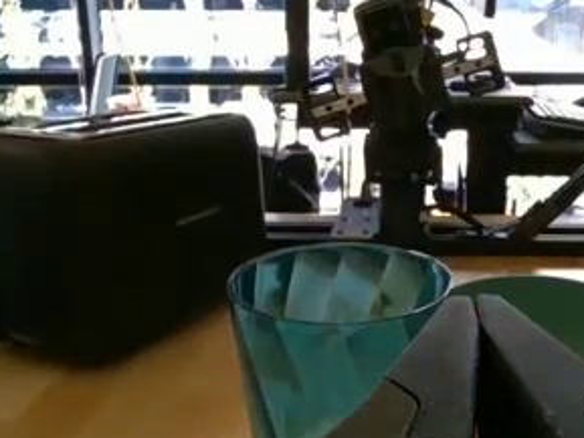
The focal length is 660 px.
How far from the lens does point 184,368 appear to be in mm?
534

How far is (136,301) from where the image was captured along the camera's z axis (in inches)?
21.44

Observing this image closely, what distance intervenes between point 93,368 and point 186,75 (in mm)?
3143

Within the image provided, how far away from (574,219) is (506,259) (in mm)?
141

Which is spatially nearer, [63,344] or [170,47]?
[63,344]

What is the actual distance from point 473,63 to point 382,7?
9.9 cm

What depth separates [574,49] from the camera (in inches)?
128.74

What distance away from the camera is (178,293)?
58.5cm

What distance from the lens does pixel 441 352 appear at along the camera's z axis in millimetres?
81

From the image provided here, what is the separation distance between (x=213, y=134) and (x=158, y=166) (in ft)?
0.241

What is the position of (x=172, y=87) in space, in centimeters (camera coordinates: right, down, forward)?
(-60.3, -68.9, 357.1)

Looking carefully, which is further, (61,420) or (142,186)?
(142,186)

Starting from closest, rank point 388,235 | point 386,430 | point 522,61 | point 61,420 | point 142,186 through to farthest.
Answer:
point 386,430
point 61,420
point 142,186
point 388,235
point 522,61

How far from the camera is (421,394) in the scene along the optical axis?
0.069m

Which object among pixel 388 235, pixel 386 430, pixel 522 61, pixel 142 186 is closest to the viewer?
pixel 386 430

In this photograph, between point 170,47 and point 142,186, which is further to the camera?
point 170,47

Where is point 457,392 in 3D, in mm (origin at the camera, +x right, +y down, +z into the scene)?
(18, 19, 69)

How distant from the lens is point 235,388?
1.639 feet

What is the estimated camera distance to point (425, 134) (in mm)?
701

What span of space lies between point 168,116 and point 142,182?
9.4 cm

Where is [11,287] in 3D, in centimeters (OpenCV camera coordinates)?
(-21.1, 5.2, 54.6)

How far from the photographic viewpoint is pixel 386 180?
0.743 m

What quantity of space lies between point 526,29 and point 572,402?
360.5cm
